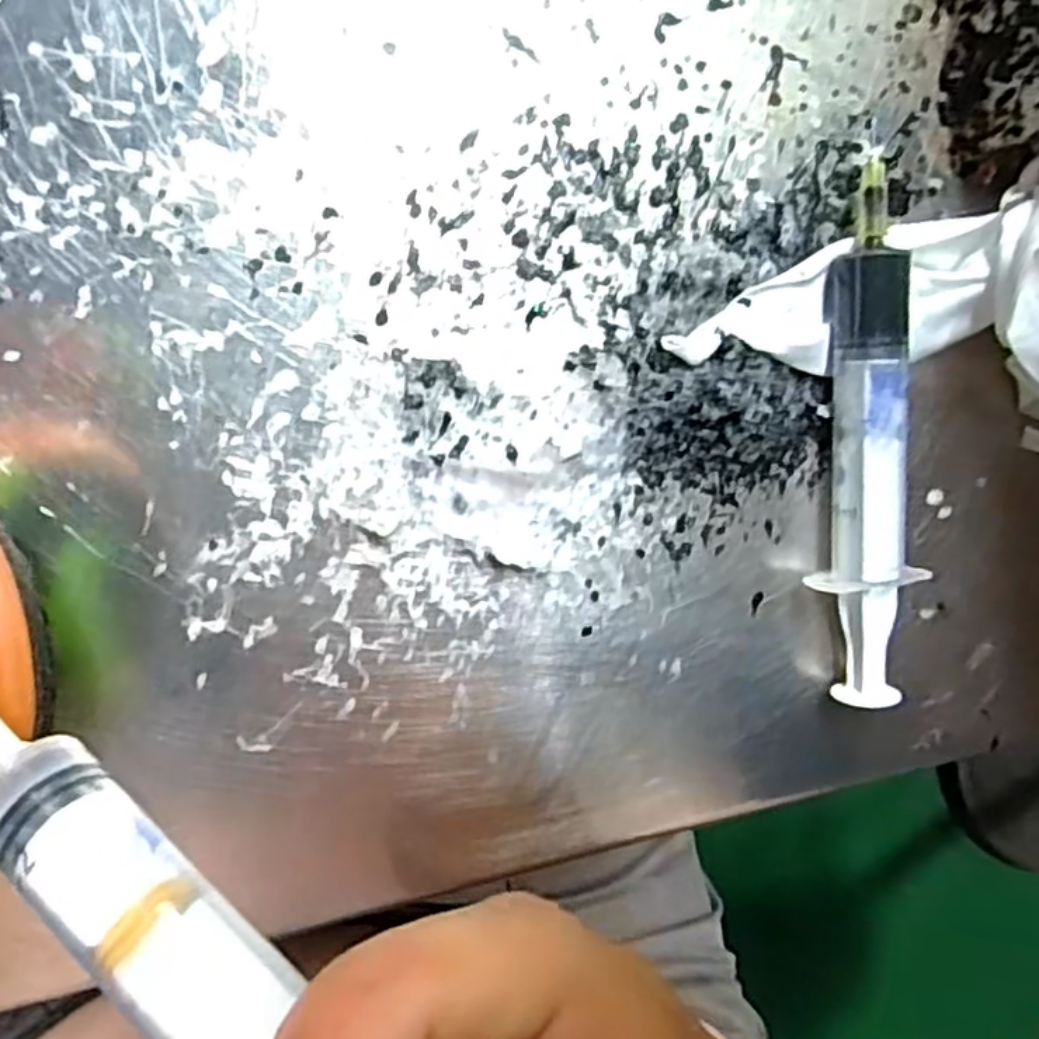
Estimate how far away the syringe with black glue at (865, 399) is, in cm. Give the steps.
Opposite edges: (882, 157), (844, 705)
Real size: about 13.2 cm
Size in pixels = sqrt((882 - 844)^2 + (705 - 157)^2) = 549 px
Focal length: about 890 px
Depth = focal length * real size / size in pixels = 890 * 13.2 / 549 = 21.4 cm
